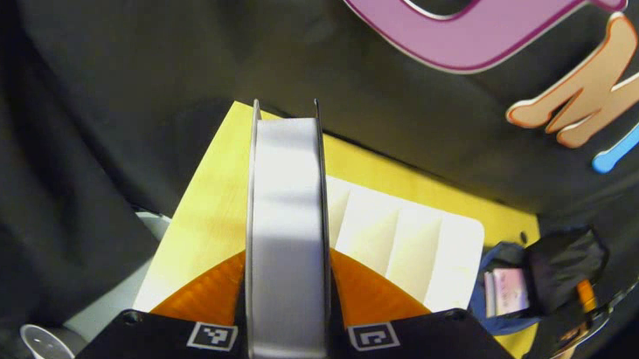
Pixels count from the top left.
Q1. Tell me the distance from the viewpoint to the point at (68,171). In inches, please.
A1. Approximately 15.4 in.

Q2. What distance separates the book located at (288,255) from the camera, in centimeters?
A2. I'd say 11.1 cm.

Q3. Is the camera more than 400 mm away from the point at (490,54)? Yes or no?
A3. No

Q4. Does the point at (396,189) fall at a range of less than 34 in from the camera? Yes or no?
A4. Yes

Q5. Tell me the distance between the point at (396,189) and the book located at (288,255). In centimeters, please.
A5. About 56.2 cm.

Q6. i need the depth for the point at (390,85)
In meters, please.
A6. It's 0.404 m away.

